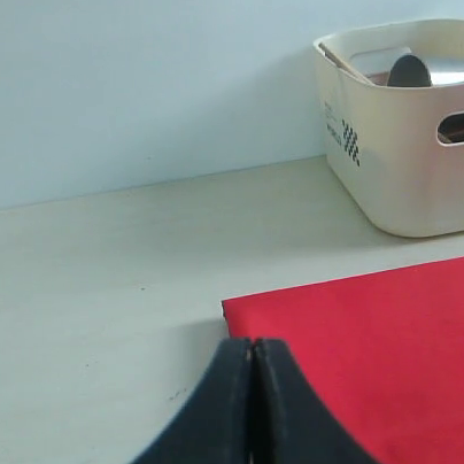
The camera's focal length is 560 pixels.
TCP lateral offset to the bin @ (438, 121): Right 14.7 centimeters
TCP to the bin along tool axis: 35.3 centimeters
